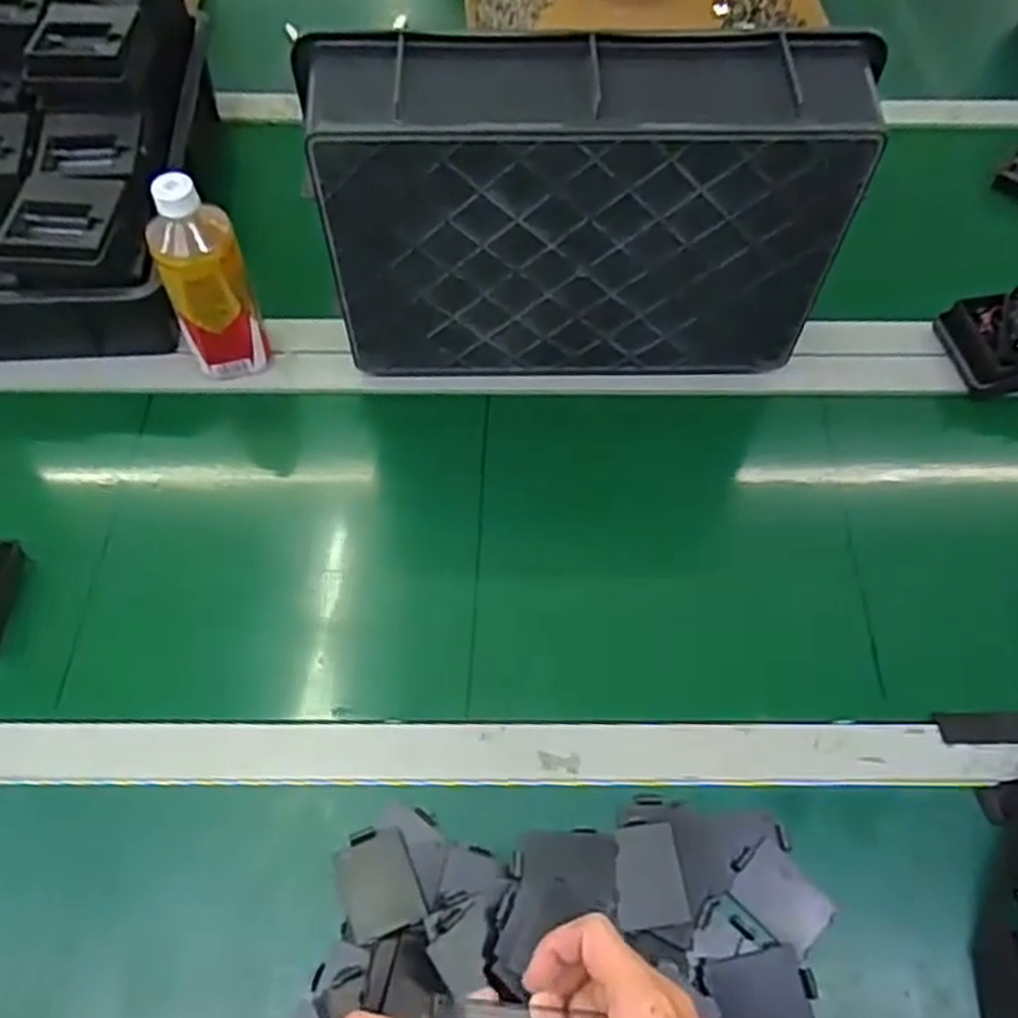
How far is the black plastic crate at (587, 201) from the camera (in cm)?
67.4
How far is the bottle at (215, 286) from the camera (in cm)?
69.6
